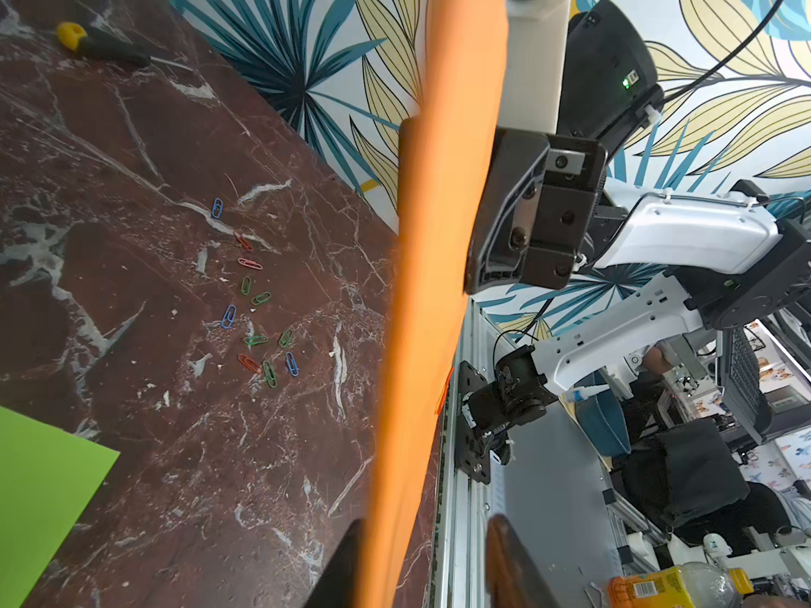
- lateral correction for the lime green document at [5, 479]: Left
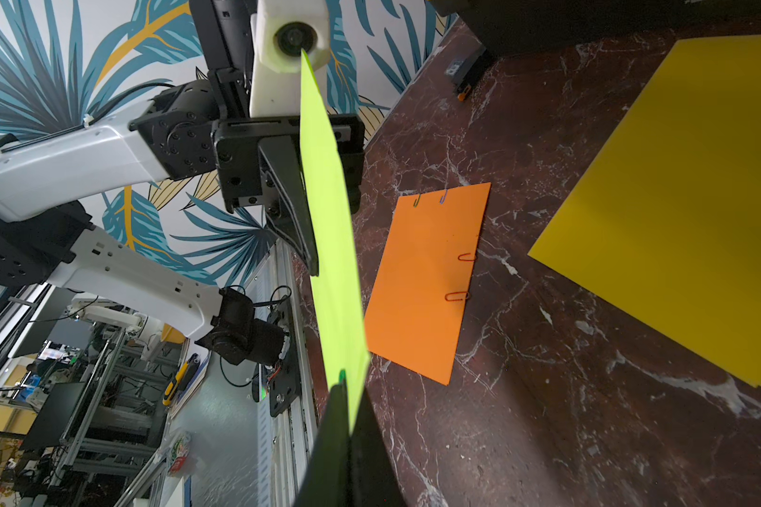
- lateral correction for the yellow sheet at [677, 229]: Right
